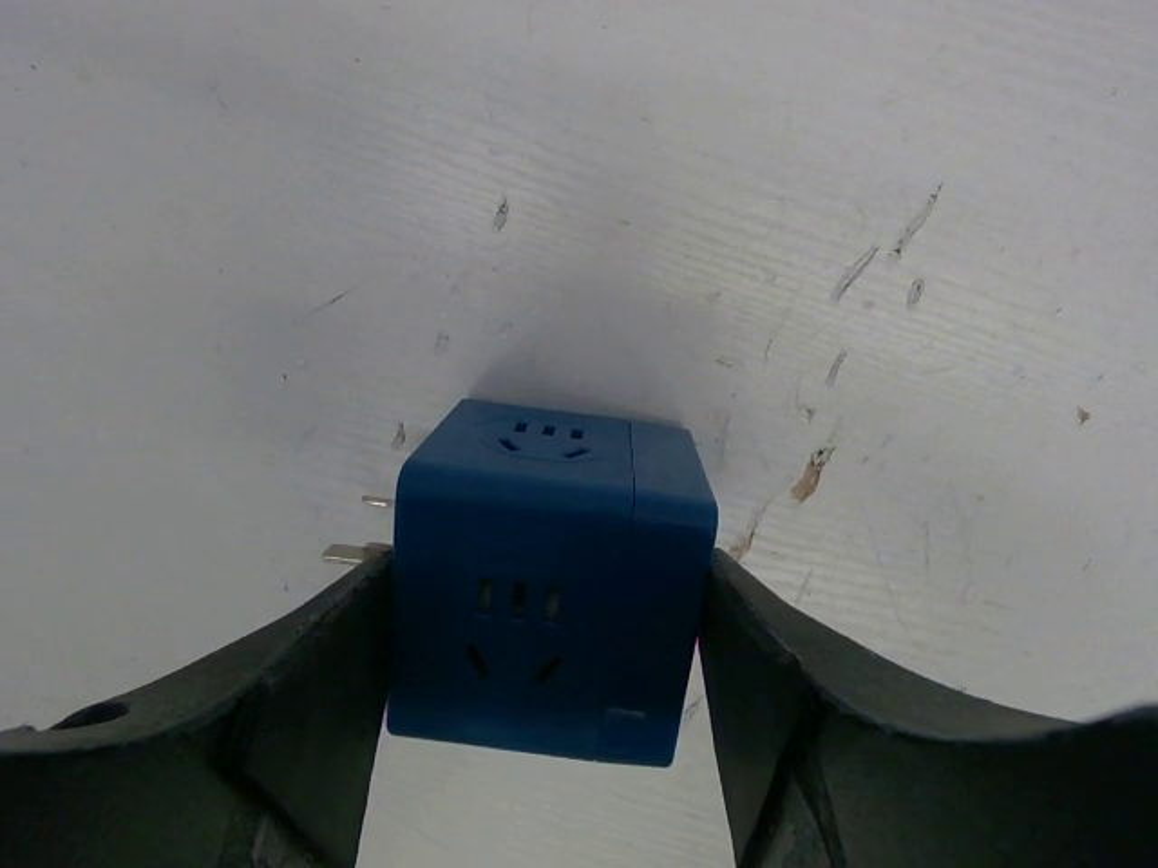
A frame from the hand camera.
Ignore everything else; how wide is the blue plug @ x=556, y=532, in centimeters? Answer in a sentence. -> Measured across, the blue plug @ x=556, y=532 comes to 5.7 centimeters.
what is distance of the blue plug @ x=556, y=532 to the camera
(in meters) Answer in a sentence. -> Relative to the camera, the blue plug @ x=556, y=532 sits at a depth of 0.125 meters.
